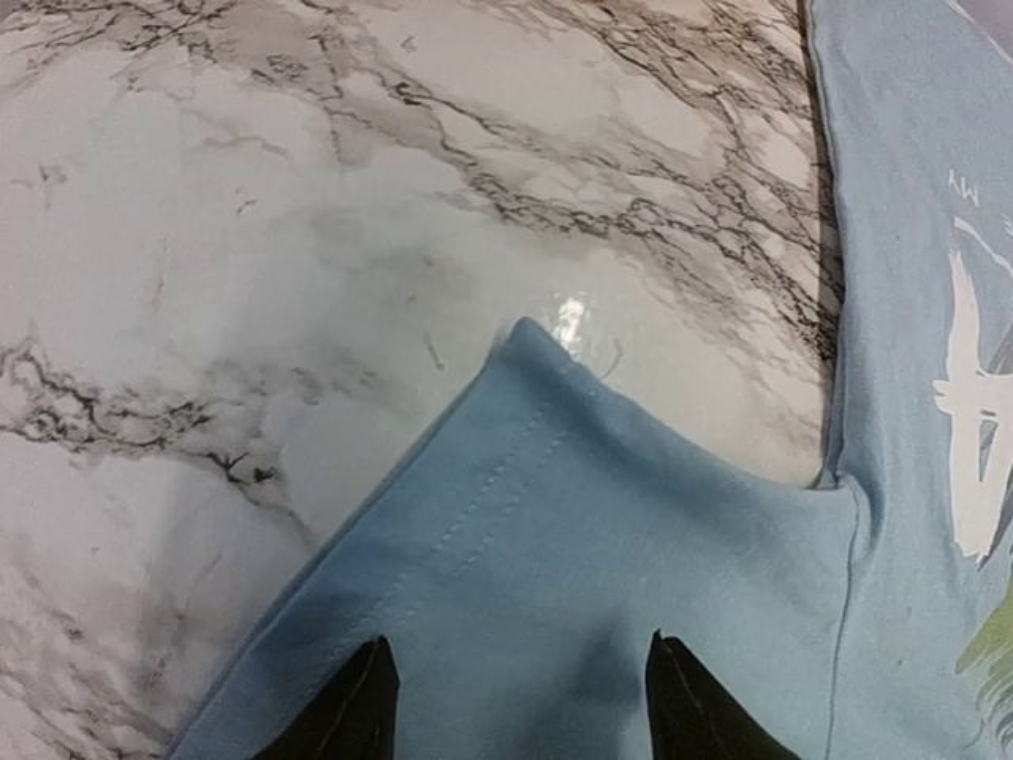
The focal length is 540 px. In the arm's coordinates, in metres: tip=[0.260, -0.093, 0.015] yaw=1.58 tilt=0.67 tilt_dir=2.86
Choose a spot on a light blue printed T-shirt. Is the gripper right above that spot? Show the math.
Light blue printed T-shirt: at (554, 529)
Spot straight below the gripper: (514, 658)
Error right in the picture ~ 0.009 m
Error up in the picture ~ 0.027 m
Picture right, in the arm's axes = (cos(yaw), sin(yaw)) = (cos(1.58), sin(1.58)) = (-0.009, 1.000)
Picture up, in the arm's axes = (-sin(yaw), cos(yaw)) = (-1.000, -0.009)
Move = error right * picture right + error up * picture up = 0.009 * (-0.009, 1.000) + 0.027 * (-1.000, -0.009) = (-0.027, 0.009) m
Target = tip + move = (0.260, -0.093) + (-0.027, 0.009) = (0.233, -0.084) m
Length of the move = sqrt((-0.027)**2 + 0.009**2) = 0.028 m
Lined up (within 0.02 m)? 0.028 >= 0.02, so no
